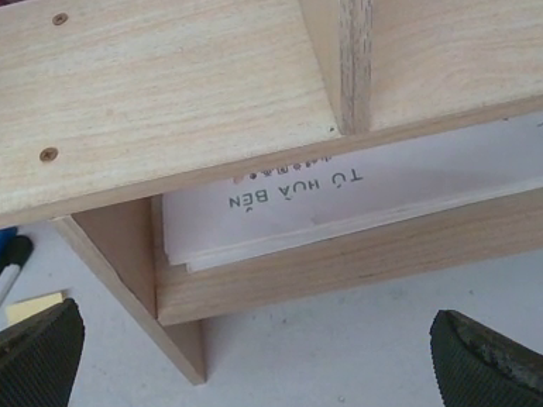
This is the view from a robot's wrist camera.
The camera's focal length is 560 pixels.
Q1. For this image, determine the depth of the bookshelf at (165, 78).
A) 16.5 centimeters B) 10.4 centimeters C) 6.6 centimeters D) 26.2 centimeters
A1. D

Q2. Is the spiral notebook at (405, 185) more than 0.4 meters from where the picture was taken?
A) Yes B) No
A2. B

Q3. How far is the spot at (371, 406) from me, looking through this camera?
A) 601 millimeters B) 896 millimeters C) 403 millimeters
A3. C

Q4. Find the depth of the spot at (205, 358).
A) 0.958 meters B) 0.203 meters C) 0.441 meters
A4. C

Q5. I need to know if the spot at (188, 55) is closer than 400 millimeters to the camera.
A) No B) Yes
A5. B

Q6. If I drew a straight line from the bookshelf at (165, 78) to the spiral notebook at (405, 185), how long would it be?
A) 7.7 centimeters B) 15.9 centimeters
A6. B

